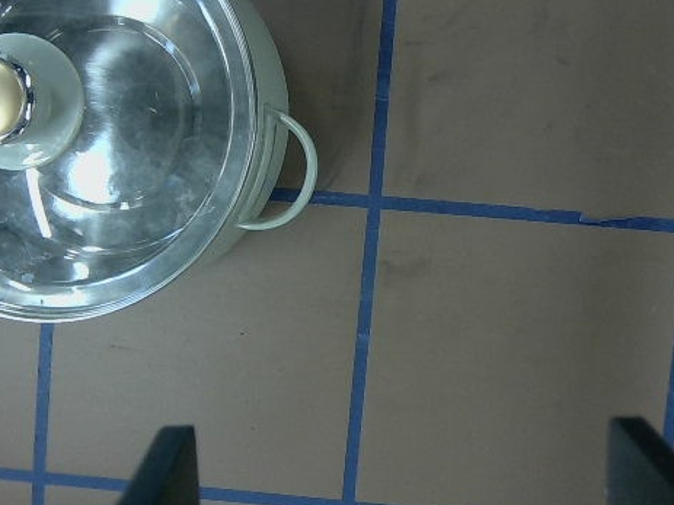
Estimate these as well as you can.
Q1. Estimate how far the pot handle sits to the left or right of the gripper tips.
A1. left by 61mm

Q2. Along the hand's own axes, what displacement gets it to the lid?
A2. left by 154mm, then up by 89mm, then forward by 189mm

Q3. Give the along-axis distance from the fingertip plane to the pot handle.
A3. about 234mm

